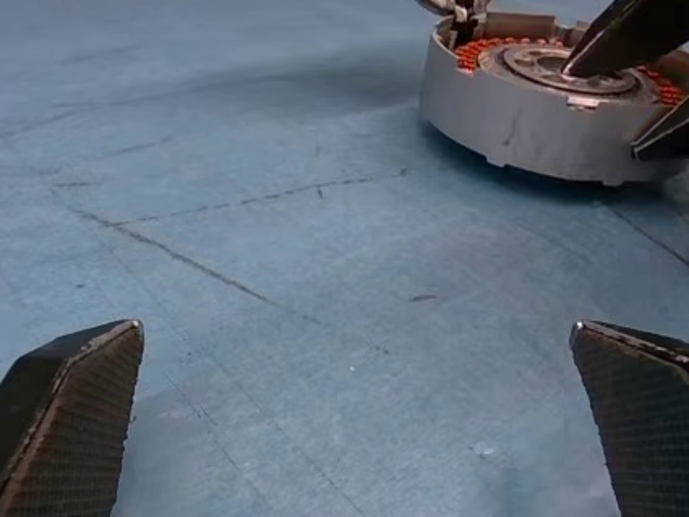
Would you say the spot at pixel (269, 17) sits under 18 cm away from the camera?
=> no
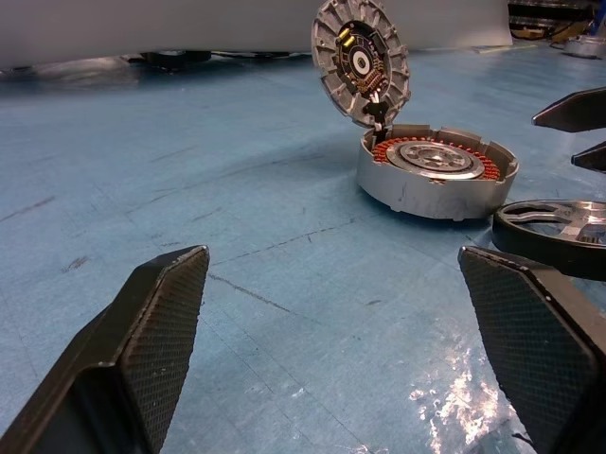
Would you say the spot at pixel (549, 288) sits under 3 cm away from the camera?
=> no
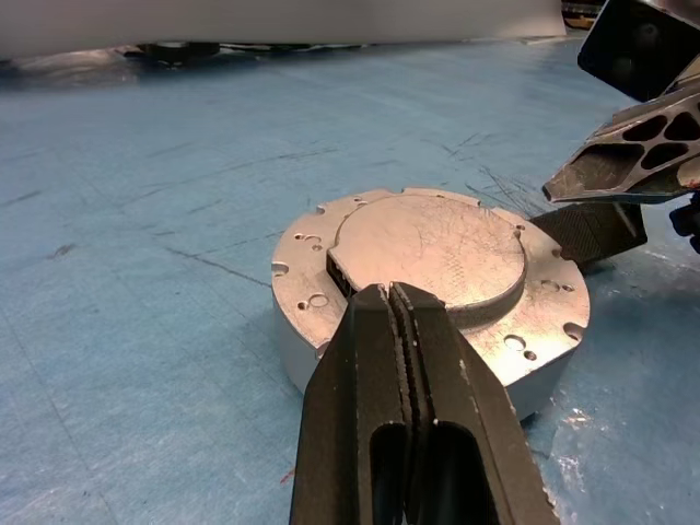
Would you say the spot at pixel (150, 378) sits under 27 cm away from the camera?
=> yes
